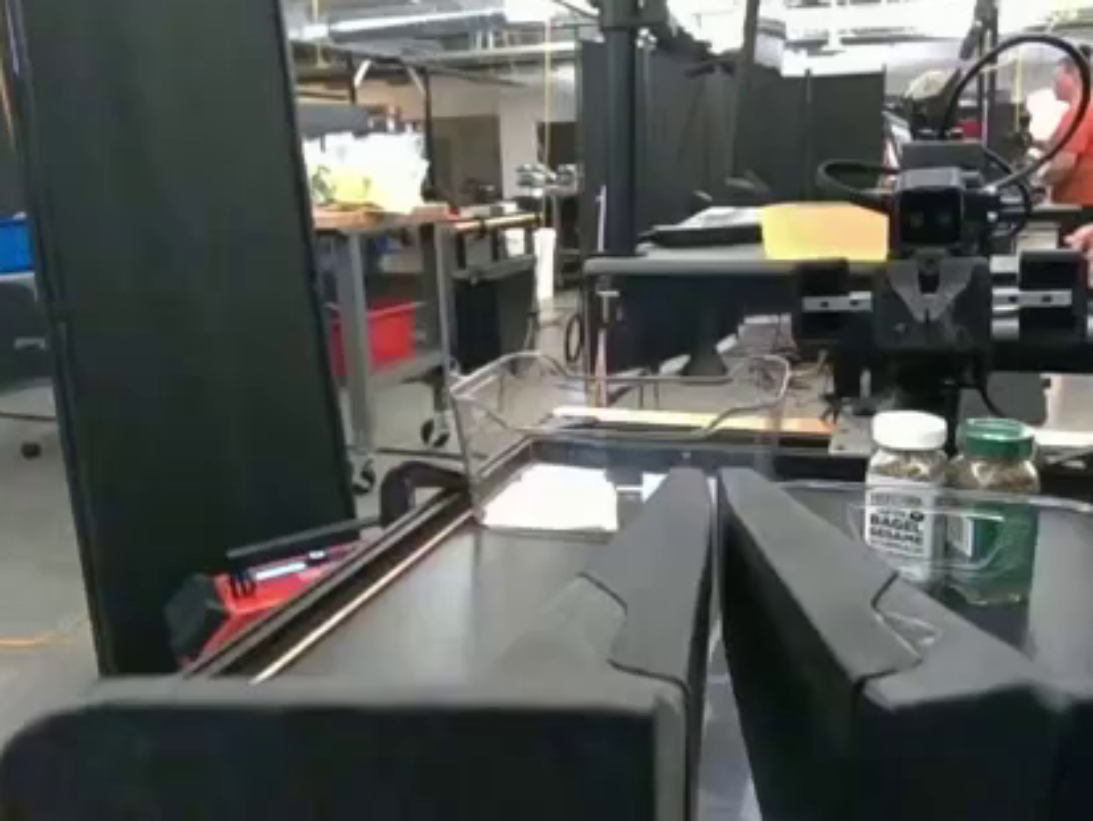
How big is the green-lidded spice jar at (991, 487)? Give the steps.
True size ≈ 11.0 cm
Endpoints: (986, 605), (994, 420)
Apparent size = √((994 - 986)² + (605 - 420)²) = 185 px
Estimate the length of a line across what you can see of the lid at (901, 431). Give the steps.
True size ≈ 4.4 cm
Endpoints: (872, 431), (946, 431)
Apparent size = 946 - 872 = 74 px
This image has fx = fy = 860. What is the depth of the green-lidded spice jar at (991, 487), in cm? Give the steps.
Distance = focal length · true size / apparent size = 860 · 11.0 / 185 = 51.1 cm
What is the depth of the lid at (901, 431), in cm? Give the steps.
Distance = focal length · true size / apparent size = 860 · 4.4 / 74 = 51.1 cm
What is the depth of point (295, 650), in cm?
49.0
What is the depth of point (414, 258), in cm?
352.1
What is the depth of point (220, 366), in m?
1.688
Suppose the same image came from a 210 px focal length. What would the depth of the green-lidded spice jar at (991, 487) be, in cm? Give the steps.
Distance = focal length · true size / apparent size = 210 · 11.0 / 185 = 12.5 cm
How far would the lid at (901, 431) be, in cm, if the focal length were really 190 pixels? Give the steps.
Distance = focal length · true size / apparent size = 190 · 4.4 / 74 = 11.3 cm
